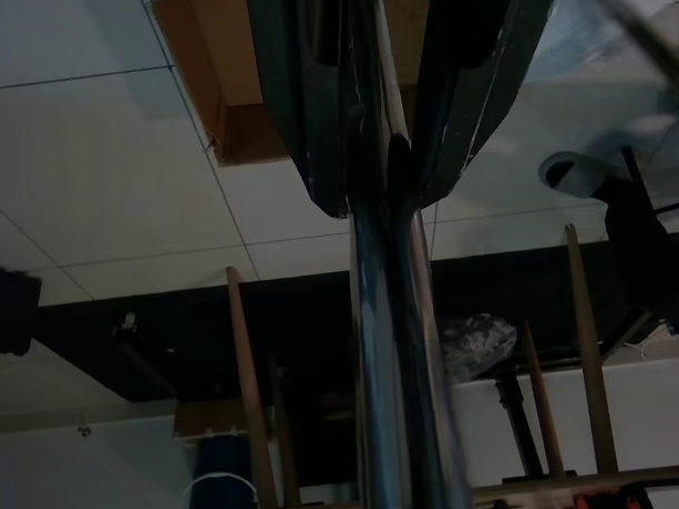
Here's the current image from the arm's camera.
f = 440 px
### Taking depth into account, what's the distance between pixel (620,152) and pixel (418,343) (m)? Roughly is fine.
1.20 metres

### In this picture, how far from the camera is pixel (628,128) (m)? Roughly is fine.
1.00 metres

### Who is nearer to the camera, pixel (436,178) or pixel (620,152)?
pixel (436,178)

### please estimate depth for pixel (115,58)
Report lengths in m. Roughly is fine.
0.79 metres

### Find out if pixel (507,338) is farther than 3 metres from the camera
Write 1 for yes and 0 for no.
0

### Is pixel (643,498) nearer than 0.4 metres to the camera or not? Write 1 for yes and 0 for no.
0

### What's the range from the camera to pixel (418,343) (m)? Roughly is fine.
0.08 metres

